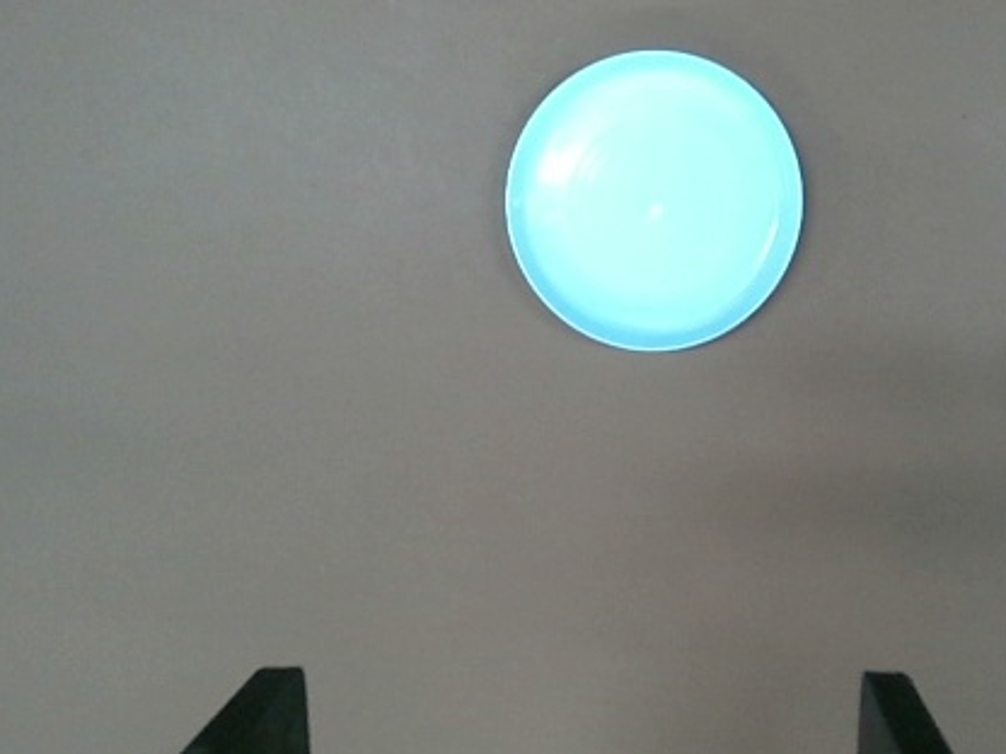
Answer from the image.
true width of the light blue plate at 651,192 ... 18.8 cm
